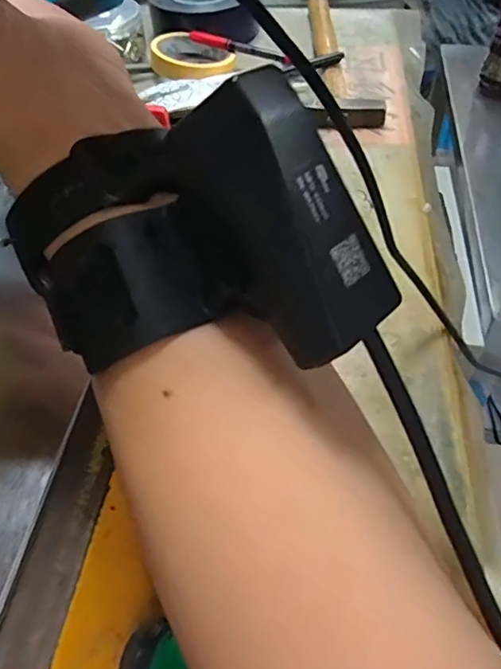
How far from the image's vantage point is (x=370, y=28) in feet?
2.03

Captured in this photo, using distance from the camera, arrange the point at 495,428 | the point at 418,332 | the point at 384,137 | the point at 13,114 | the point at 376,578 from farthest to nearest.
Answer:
the point at 495,428 > the point at 384,137 > the point at 418,332 > the point at 13,114 > the point at 376,578

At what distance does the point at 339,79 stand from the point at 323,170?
18.56 inches

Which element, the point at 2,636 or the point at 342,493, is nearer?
the point at 342,493

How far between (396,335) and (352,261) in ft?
0.73

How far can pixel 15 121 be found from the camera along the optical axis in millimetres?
159

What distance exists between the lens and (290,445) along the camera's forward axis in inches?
5.41

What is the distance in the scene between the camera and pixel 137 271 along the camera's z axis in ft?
0.46

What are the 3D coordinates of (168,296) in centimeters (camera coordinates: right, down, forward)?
(-2.2, -1.1, 14.4)

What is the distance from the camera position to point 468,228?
0.59 meters

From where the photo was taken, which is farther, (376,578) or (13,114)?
(13,114)

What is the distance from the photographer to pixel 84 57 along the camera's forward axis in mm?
169

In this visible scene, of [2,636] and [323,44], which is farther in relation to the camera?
[323,44]

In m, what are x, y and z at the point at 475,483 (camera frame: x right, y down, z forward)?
(0.115, 0.074, 0.286)

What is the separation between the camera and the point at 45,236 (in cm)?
16.2

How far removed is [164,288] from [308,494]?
0.06 m

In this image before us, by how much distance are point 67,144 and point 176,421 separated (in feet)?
0.28

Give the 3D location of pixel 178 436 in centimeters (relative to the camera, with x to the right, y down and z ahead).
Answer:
(-1.8, 2.4, 13.6)

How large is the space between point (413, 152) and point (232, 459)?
409mm

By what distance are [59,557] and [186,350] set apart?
9.2cm

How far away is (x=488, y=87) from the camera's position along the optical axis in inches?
28.31

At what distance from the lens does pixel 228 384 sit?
0.459 ft

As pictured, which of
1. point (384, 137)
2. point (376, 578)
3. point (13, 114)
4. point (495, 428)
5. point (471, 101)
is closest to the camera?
point (376, 578)
